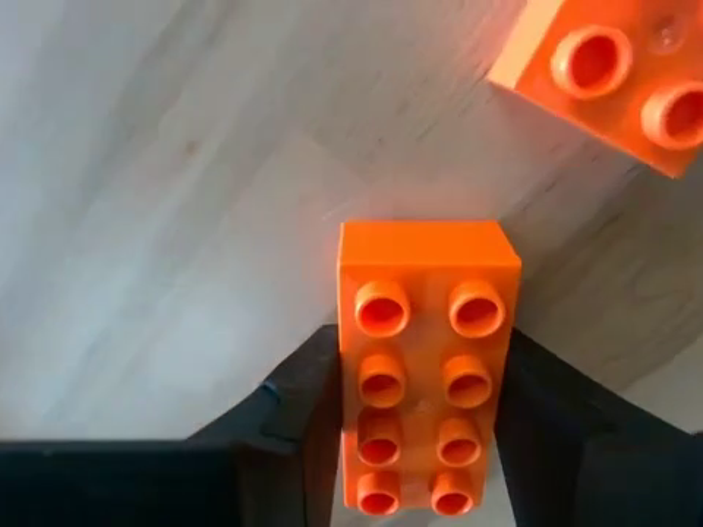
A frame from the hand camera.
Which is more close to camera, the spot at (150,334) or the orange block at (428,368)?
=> the orange block at (428,368)
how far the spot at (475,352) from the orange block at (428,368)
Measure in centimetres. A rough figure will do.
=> 1 cm
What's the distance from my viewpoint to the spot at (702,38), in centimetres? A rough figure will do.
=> 6 cm
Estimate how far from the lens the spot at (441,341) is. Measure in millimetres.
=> 84 mm
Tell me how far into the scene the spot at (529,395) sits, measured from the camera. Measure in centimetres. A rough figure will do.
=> 7 cm
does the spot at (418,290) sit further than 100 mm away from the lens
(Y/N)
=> N
